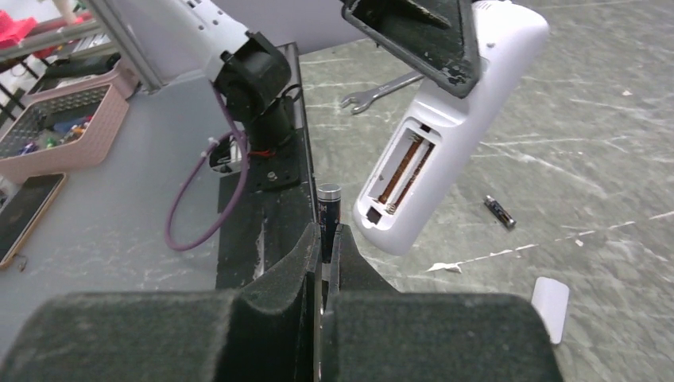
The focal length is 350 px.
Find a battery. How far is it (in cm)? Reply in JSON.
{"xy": [492, 204], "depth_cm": 37.8}
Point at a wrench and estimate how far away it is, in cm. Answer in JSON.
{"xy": [366, 97], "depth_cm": 55.0}
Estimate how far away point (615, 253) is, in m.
0.327
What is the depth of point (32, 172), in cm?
56.9
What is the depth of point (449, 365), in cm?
2.9
